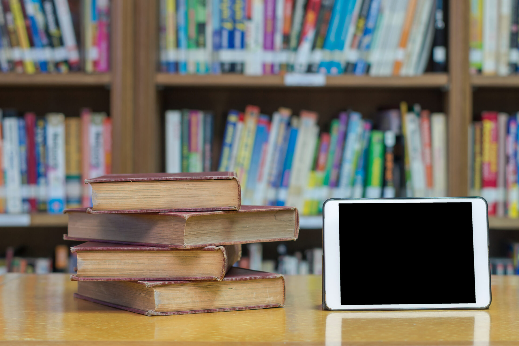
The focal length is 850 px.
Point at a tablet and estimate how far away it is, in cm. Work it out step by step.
Pixel: (405, 253)
Edges: (324, 253), (487, 253)
Size in the image = 487 - 324 = 163 px
True size ≈ 20.7 cm
Distance from the camera = focal length · true size / size in the image = 850 · 20.7 / 163 = 107.9 cm
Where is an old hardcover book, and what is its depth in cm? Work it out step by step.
Pixel: (186, 227)
Edges: (67, 229), (298, 225)
Size in the image = √((298 - 67)² + (229 - 225)²) = 231 px
True size ≈ 29.7 cm
Distance from the camera = focal length · true size / size in the image = 850 · 29.7 / 231 = 109.3 cm
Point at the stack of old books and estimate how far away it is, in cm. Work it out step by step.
Pixel: (175, 244)
Edges: (64, 237), (294, 238)
Size in the image = √((294 - 64)² + (238 - 237)²) = 230 px
True size ≈ 28.9 cm
Distance from the camera = focal length · true size / size in the image = 850 · 28.9 / 230 = 106.8 cm
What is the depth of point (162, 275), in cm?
105.8
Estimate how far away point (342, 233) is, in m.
1.084
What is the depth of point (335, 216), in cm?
108.8
